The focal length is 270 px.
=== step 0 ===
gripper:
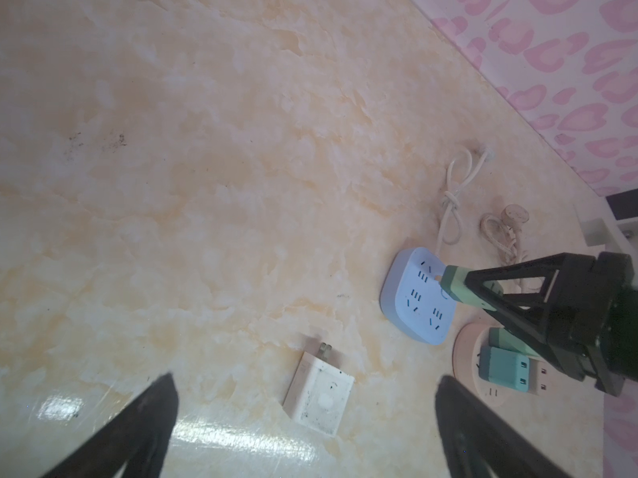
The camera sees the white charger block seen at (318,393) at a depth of 0.26 metres.
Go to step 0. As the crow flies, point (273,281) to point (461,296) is 0.20 metres.
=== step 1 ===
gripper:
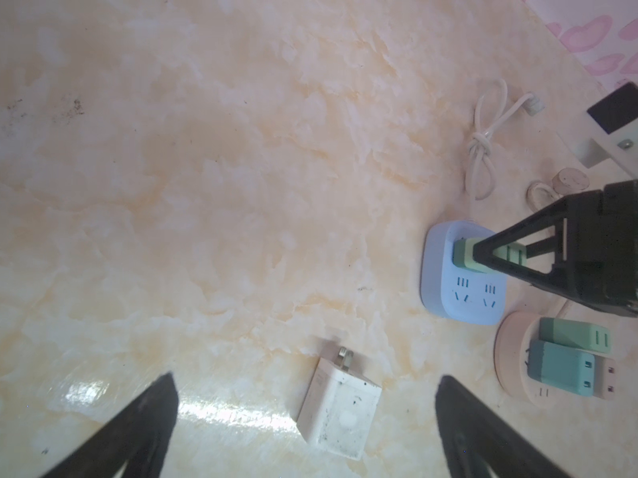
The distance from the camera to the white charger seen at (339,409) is 0.21 metres.
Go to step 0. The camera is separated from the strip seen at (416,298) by 0.34 metres.
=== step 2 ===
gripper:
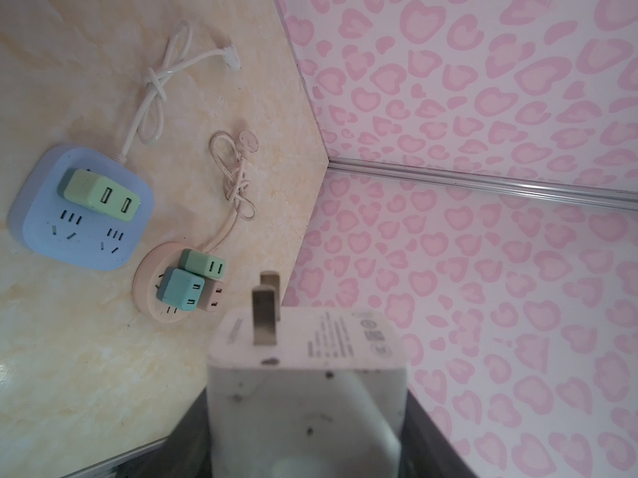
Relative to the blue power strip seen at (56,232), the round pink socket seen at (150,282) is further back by 0.10 metres.
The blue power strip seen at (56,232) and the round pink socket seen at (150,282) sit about 0.11 metres from each other.
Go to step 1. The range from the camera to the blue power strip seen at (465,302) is 0.28 metres.
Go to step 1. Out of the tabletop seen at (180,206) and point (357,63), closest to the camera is the tabletop seen at (180,206).
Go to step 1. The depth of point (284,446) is 0.22 metres.
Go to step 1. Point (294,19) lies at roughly 0.26 metres from the camera.
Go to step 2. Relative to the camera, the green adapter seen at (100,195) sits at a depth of 0.20 metres.
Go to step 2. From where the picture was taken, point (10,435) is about 0.24 metres away.
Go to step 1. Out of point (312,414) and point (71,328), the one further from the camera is point (312,414).
